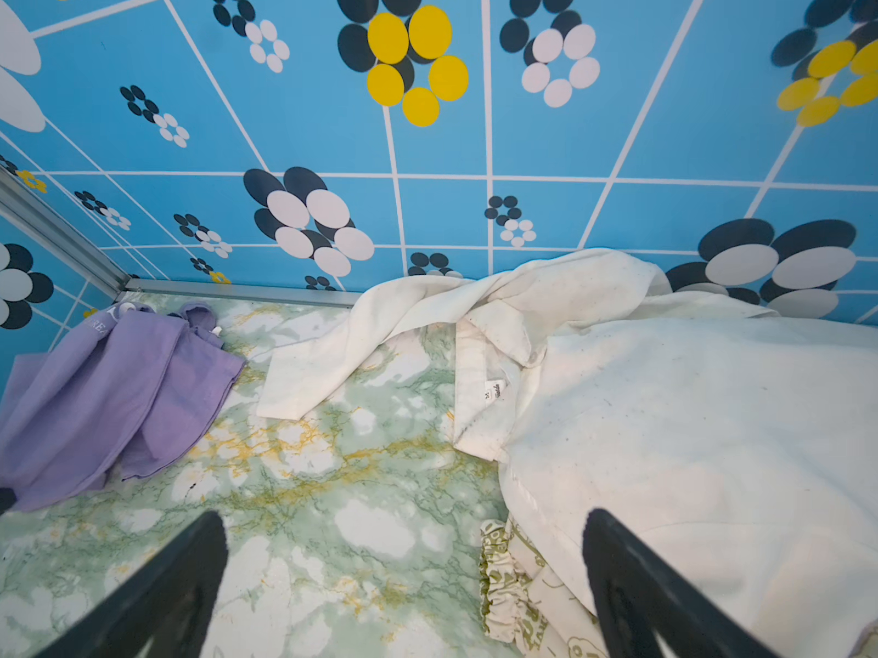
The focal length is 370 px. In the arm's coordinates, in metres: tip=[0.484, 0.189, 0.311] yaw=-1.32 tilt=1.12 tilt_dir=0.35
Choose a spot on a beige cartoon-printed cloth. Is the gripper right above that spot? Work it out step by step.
Beige cartoon-printed cloth: pixel (528, 597)
Going straight down, the gripper lands at: (462, 586)
Error right in the image ≈ 0.053 m
Error up in the image ≈ -0.008 m
Image right, in the arm's axes = (cos(yaw), sin(yaw)) = (cos(-1.32), sin(-1.32)) = (0.248, -0.969)
Image up, in the arm's axes = (-sin(yaw), cos(yaw)) = (0.969, 0.248)
Move = error right · image right + error up · image up = 0.053 · (0.248, -0.969) + (-0.008) · (0.969, 0.248) = (0.005, -0.053) m
New position = tip + move = (0.484, 0.189) + (0.005, -0.053) = (0.489, 0.136) m
Length of the move = √(0.005² + (-0.053)²) = 0.053 m
Lined up (within 0.02 m)? 0.053 ≥ 0.02, so no
